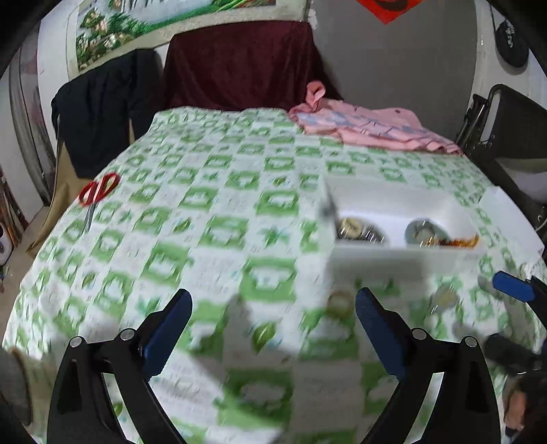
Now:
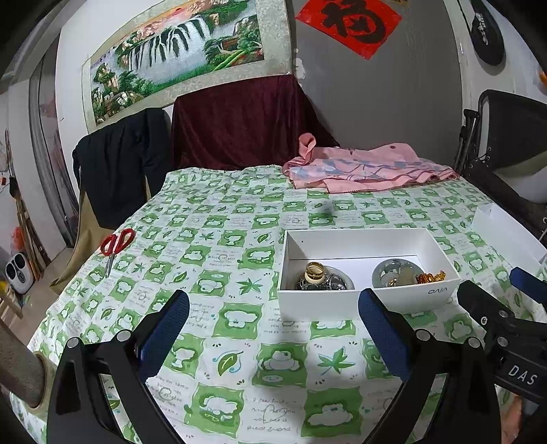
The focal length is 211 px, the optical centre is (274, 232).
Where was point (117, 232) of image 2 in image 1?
[98, 178]
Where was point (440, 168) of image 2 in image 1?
[445, 141]
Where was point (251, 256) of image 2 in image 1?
[270, 201]
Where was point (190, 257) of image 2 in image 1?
[192, 201]
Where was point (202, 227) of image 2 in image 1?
[202, 168]
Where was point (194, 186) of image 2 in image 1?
[187, 126]
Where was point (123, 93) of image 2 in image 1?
[112, 35]
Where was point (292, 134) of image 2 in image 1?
[300, 81]
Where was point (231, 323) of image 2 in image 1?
[260, 283]
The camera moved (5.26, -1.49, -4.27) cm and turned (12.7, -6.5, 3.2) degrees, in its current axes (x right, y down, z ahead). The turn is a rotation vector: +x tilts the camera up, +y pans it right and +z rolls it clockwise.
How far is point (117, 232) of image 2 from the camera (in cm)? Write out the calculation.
In image 1: (98, 178)
Lens distortion: too large to triangulate
Estimated depth ≈ 38.0 cm
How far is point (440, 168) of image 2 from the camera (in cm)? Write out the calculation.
In image 1: (445, 141)
Lens distortion: too large to triangulate
Estimated depth ≈ 47.8 cm
